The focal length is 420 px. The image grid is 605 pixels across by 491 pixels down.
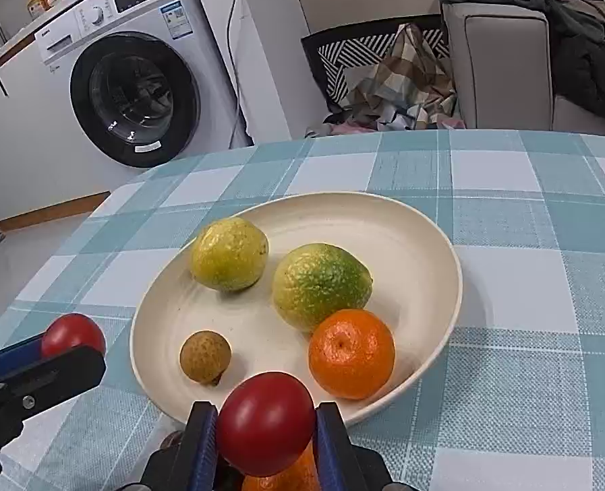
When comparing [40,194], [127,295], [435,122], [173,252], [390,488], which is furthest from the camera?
[40,194]

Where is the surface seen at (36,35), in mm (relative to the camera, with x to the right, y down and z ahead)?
(-861, -772, 1070)

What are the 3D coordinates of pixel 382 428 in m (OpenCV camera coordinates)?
(0.039, 0.084, 0.177)

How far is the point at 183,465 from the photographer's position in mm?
80

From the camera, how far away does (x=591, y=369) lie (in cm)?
16.9

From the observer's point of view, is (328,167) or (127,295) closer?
(127,295)

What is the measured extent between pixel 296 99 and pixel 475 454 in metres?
1.278

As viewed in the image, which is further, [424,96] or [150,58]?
[424,96]

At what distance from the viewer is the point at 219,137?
1.226m

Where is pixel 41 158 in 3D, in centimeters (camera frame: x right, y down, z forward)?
(-112.0, -43.2, 153.6)

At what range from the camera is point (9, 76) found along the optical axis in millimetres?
1279

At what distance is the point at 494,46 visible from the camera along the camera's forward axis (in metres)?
0.705

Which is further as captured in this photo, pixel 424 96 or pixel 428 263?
pixel 424 96

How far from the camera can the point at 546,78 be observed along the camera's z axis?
71.0 cm

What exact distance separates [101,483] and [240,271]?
15.2 cm

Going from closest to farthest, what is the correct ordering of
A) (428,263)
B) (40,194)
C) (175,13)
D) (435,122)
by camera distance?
(428,263) → (175,13) → (435,122) → (40,194)

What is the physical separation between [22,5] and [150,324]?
87.61 inches

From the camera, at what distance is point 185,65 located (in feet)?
3.501

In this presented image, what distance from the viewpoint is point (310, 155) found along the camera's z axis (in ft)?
1.443

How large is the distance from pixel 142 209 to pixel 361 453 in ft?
1.371

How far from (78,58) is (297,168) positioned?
3.607 ft

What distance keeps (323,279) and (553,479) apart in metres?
0.145

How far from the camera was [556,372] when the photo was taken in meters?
0.174
